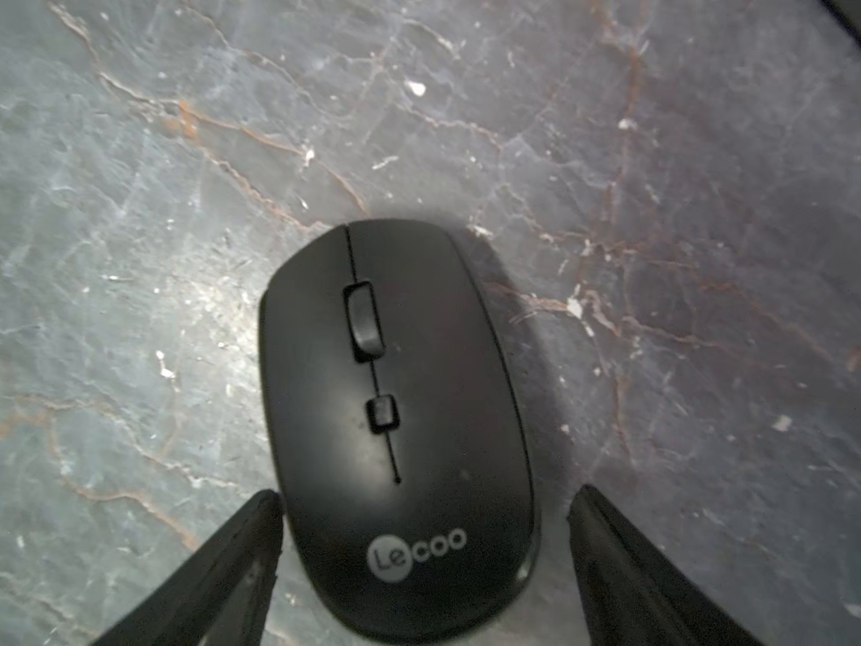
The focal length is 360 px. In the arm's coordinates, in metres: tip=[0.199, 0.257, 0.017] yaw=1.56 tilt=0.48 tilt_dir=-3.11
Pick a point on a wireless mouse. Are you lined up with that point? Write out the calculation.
Wireless mouse: pixel (395, 429)
Spot straight below the gripper: (426, 519)
Error right in the picture ≈ -0.006 m
Error up in the picture ≈ 0.028 m
Picture right, in the arm's axes = (cos(yaw), sin(yaw)) = (cos(1.56), sin(1.56)) = (0.011, 1.000)
Picture up, in the arm's axes = (-sin(yaw), cos(yaw)) = (-1.000, 0.011)
Move = error right × picture right + error up × picture up = -0.006 × (0.011, 1.000) + 0.028 × (-1.000, 0.011) = (-0.028, -0.006) m
Target = tip + move = (0.199, 0.257) + (-0.028, -0.006) = (0.171, 0.251) m
Distance to move = √((-0.028)² + (-0.006)²) = 0.029 m
Lined up (within 0.02 m)? 0.029 ≥ 0.02, so no
